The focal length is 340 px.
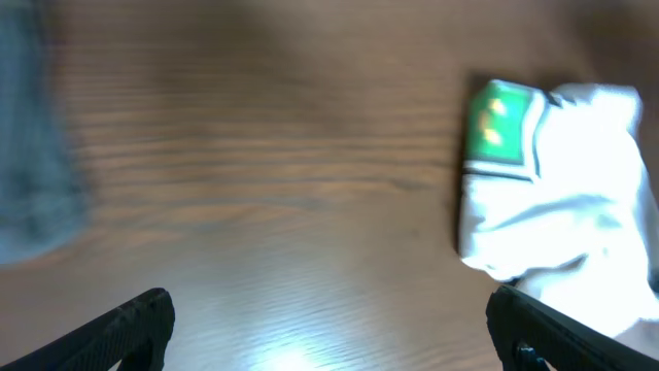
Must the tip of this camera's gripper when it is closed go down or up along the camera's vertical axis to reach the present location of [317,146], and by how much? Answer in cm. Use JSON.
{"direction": "up", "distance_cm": 6.5}

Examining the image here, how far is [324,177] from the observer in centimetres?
27.2

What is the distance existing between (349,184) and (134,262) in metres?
0.168

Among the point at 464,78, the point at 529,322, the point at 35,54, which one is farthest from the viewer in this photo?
the point at 464,78

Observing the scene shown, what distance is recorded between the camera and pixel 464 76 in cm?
31.7

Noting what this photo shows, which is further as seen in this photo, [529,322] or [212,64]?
[212,64]

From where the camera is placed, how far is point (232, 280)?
0.814ft

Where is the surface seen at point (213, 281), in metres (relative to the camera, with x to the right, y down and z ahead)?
(-0.087, 0.070, 0.244)

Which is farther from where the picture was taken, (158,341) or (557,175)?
(557,175)

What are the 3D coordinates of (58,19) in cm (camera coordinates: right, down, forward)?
(-18.5, -11.2, 22.3)

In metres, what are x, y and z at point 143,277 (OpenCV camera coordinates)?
(-0.132, 0.064, 0.231)

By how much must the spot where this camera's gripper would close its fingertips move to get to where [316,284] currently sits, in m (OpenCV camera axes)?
(-0.012, 0.045, 0.171)

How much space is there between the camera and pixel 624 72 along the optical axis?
0.381 metres

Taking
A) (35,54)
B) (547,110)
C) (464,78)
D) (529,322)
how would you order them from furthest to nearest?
(464,78) > (547,110) > (35,54) > (529,322)

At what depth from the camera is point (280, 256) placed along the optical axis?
0.259 m

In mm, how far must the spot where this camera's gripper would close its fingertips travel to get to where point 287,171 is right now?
178

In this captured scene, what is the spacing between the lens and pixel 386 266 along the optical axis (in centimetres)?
28.4

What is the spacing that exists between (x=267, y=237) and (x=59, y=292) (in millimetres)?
138

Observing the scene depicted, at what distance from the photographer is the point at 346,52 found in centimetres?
28.3

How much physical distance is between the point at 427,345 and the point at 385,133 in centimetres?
18.9

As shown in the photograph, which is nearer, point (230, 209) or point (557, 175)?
point (230, 209)

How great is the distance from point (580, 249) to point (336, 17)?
30.0 centimetres

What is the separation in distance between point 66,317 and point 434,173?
29.6 cm

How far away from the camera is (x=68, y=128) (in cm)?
22.2

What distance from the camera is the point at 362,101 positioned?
28.5 centimetres

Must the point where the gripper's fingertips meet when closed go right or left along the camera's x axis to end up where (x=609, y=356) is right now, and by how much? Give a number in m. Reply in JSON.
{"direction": "right", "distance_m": 0.050}
